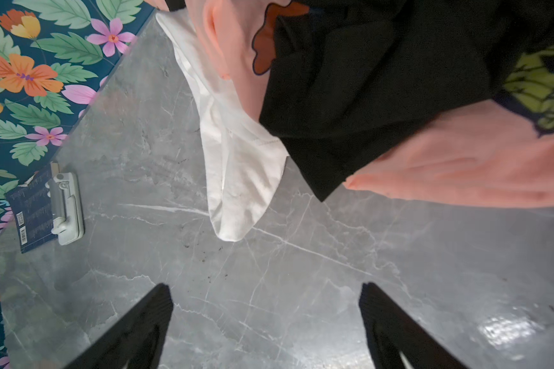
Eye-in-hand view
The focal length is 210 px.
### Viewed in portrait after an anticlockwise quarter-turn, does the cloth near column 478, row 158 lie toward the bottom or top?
top

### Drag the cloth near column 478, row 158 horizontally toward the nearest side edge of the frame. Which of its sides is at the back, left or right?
left

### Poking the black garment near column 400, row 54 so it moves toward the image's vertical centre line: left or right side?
right

